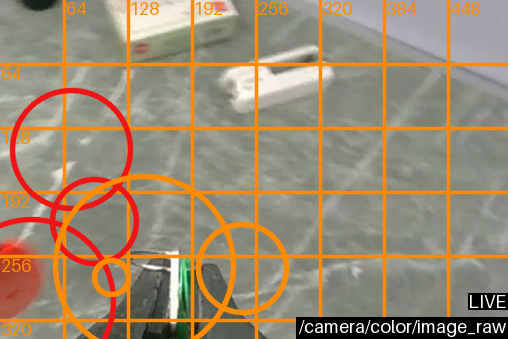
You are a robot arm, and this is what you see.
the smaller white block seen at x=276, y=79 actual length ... 104 mm
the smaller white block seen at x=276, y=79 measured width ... 43 mm
